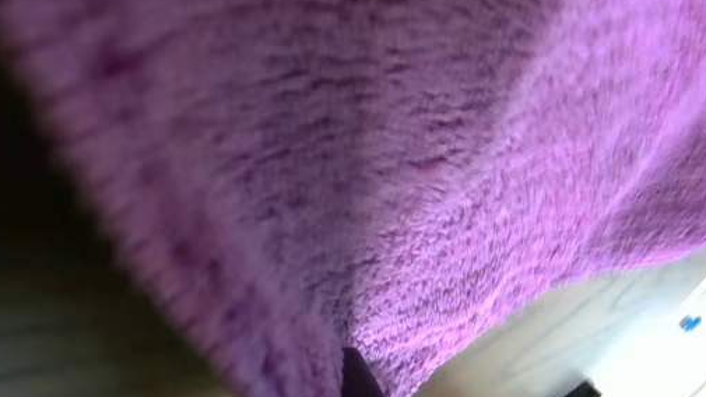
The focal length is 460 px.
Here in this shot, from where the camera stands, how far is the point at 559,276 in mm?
175

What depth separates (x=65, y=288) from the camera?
0.165 ft

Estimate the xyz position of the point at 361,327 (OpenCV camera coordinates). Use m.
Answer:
(0.002, 0.028, 0.098)

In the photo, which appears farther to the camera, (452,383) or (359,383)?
(452,383)

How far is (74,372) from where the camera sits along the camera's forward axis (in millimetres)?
57

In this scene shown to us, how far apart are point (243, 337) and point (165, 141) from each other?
0.125 feet

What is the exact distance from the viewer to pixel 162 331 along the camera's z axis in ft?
0.20

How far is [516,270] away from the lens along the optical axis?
5.46 inches

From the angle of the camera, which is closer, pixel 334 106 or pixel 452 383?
pixel 334 106

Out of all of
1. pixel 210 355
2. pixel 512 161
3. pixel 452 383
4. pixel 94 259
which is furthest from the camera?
pixel 452 383

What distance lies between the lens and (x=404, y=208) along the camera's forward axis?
8.3 centimetres

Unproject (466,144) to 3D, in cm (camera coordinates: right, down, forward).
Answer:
(2.1, -1.0, 8.5)

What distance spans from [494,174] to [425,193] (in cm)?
2.2

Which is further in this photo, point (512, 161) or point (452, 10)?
point (512, 161)

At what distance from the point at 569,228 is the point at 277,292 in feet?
0.36

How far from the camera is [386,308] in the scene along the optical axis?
0.323 feet

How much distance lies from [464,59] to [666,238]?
0.645 feet

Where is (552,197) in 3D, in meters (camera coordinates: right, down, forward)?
(0.055, 0.000, 0.128)

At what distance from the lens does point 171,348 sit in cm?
6.5

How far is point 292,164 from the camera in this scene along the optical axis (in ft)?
0.21

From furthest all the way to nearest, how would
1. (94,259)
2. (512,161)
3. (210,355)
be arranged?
(512,161)
(210,355)
(94,259)

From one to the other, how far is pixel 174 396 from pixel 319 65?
58 millimetres
